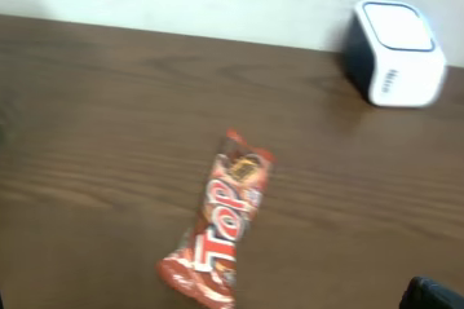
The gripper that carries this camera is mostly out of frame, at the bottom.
From the end effector fingertips to the snack packet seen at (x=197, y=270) it is 18 centimeters.
